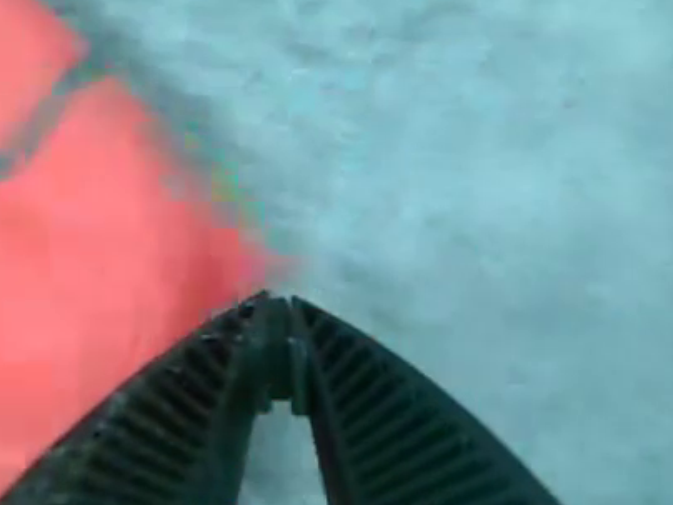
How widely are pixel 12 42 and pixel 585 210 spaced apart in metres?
0.111

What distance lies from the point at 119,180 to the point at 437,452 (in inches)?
3.04

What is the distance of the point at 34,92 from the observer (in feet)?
0.433

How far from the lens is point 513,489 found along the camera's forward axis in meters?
0.092

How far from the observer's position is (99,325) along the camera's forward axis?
0.148 meters

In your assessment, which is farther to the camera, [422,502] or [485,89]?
[485,89]

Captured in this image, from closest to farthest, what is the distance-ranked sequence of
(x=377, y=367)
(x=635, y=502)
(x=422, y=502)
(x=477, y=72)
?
(x=422, y=502)
(x=377, y=367)
(x=477, y=72)
(x=635, y=502)

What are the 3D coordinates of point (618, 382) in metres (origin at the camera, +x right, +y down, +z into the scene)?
(0.061, 0.028, 0.165)

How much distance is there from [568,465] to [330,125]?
0.094m

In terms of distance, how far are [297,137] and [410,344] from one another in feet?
0.161

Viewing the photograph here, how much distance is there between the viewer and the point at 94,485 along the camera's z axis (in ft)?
0.295

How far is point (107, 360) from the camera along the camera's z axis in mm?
151

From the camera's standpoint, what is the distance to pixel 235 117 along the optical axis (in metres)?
0.137

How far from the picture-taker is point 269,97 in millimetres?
136

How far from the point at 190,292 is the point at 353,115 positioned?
4.7cm

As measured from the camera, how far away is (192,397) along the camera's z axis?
108 mm

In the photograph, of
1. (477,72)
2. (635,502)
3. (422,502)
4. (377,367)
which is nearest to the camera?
(422,502)

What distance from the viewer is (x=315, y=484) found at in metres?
0.166

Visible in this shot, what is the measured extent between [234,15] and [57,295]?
6.3 centimetres

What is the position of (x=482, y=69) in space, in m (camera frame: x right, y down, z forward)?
(0.027, -0.034, 0.138)

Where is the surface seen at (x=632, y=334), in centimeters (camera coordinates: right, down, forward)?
(6.2, 1.7, 16.1)

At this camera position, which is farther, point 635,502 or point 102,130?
point 635,502
